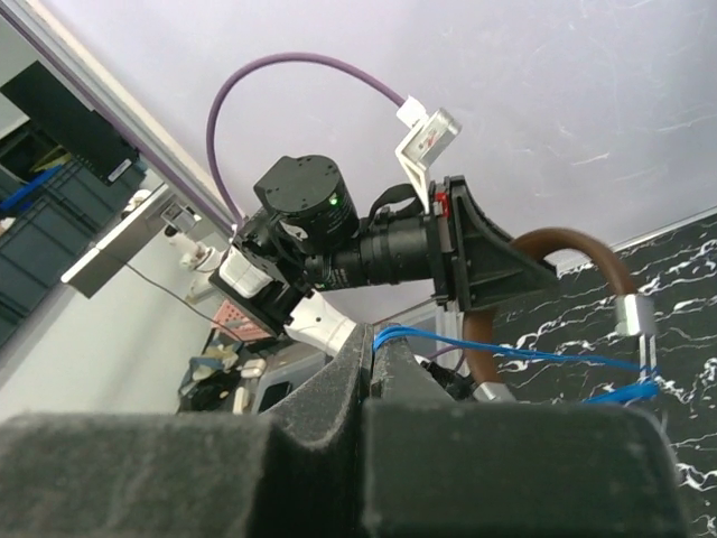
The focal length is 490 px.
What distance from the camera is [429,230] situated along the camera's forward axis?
36.4 centimetres

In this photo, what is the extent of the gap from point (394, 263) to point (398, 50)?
1.318 ft

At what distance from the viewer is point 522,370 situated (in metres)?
0.711

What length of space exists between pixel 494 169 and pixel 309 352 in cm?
56.4

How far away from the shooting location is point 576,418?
3.2 cm

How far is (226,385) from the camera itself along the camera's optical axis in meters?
2.441

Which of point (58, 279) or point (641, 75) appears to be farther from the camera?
point (58, 279)

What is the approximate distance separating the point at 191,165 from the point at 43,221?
6.552 ft

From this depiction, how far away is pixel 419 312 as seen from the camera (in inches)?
37.42

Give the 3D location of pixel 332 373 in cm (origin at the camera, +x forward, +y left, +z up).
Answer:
(10.0, 0.5, -2.1)

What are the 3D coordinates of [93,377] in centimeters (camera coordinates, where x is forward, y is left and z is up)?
(229.7, 119.2, -49.0)

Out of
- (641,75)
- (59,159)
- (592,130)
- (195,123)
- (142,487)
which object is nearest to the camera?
(142,487)

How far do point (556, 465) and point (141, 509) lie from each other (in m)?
0.026

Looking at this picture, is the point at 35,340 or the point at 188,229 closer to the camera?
the point at 188,229

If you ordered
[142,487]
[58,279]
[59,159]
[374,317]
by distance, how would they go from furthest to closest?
[59,159], [58,279], [374,317], [142,487]

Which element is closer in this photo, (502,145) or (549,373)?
(549,373)

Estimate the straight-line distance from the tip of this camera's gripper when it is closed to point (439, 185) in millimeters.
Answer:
245

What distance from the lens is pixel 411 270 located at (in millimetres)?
388

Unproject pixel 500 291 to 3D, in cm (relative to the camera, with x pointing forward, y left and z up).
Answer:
(38.5, -11.5, -1.9)

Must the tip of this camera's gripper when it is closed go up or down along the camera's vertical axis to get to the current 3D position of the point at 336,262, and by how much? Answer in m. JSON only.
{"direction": "up", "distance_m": 0.024}

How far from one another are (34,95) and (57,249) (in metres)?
1.820

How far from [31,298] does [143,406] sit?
0.693 m

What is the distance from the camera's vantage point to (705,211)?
0.707m

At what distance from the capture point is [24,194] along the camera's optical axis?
2.521 metres

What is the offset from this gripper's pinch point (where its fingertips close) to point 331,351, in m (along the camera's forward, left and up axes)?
(0.479, 0.040, -0.086)

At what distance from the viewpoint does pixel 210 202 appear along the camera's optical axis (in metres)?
0.823

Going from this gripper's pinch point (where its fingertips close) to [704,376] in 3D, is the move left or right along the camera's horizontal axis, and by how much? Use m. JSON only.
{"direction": "right", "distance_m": 0.413}
